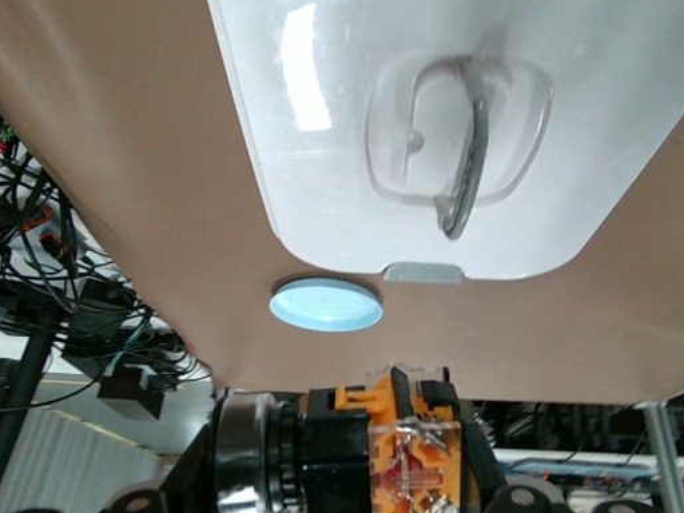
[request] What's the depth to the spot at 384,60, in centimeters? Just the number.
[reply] 24.5
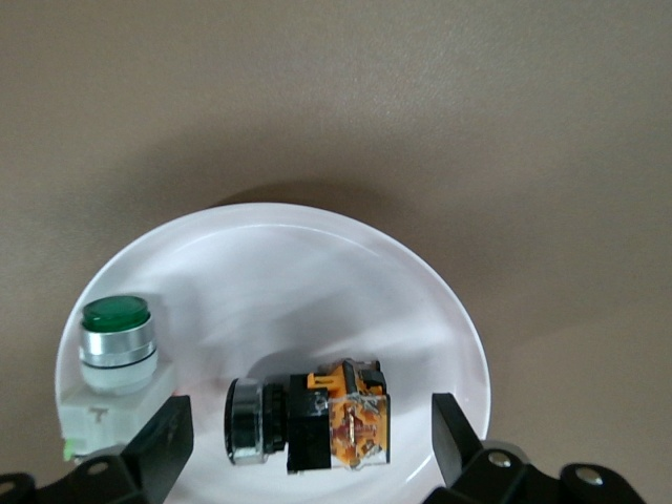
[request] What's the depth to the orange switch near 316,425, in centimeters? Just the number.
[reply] 16.7
